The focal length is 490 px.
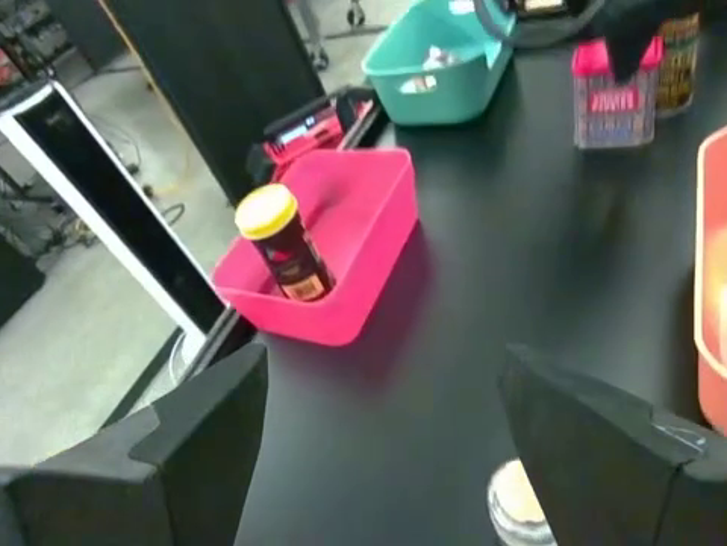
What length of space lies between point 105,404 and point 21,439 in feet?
1.137

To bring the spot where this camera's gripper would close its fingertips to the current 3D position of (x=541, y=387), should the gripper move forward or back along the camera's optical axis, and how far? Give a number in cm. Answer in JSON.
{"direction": "back", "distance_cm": 2.1}

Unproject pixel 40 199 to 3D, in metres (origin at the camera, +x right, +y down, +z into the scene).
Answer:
(-1.949, -0.443, 2.849)

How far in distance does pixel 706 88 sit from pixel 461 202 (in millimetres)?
255

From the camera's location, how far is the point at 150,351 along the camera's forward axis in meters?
1.781

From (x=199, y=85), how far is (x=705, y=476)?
178.2 cm

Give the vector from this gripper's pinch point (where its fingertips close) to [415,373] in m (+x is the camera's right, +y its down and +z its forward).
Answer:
(0.033, 0.055, 0.256)

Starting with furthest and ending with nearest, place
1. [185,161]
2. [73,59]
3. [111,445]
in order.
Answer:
[73,59], [185,161], [111,445]

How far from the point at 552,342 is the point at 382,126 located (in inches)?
14.63

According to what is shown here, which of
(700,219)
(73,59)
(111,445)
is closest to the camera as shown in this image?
(111,445)

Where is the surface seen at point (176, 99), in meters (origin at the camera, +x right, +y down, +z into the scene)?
(-0.610, -0.564, 1.568)

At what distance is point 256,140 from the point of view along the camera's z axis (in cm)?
183.7

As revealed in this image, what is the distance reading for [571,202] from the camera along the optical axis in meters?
0.435

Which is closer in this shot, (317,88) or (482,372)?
(482,372)

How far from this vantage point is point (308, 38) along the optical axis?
3.072 meters

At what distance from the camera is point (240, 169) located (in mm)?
1826

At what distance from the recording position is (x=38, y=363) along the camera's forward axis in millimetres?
1953

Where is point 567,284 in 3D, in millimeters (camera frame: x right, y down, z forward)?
(154, 9, 379)

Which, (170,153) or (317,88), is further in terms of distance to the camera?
(170,153)

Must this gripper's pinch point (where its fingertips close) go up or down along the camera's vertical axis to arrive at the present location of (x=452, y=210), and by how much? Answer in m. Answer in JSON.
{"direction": "up", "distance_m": 0.080}

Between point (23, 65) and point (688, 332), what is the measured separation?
11.689 ft

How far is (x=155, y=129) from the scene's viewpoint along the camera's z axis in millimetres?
3287

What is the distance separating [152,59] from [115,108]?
2812 mm

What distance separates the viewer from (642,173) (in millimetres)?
432

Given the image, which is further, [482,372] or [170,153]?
[170,153]

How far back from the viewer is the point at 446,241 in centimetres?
45.1

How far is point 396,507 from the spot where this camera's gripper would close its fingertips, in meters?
0.233
